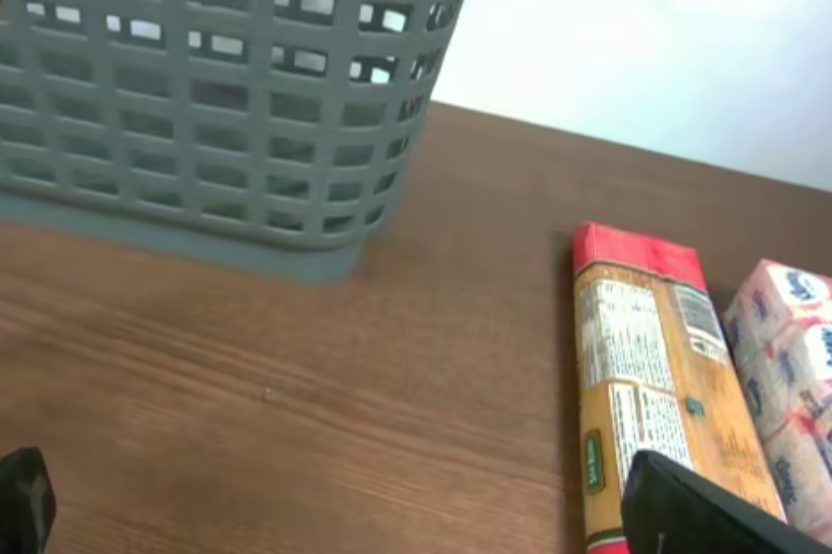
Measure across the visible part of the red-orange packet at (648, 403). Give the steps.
Real size: about 8.5 cm
Opposite edges: (579, 408), (743, 398)
Apparent size = sqrt((743 - 579)^2 + (408 - 398)^2) = 164 px
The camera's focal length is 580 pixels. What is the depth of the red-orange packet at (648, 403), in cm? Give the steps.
Depth = focal length * real size / apparent size = 580 * 8.5 / 164 = 30.1 cm
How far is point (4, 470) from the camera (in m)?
0.083
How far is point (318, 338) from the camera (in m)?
0.328
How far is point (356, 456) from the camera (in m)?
0.273
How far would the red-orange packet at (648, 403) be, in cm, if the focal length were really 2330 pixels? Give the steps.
Depth = focal length * real size / apparent size = 2330 * 8.5 / 164 = 120.8 cm
